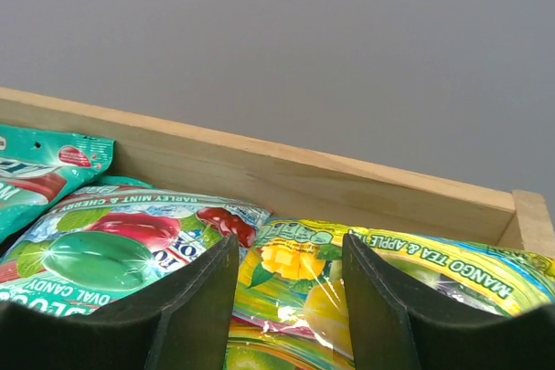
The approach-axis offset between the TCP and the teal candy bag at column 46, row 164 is 85 mm.
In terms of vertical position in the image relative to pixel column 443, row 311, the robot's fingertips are further up.
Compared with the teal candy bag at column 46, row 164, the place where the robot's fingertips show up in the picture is lower.
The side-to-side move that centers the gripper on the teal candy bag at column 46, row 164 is 162 mm left.
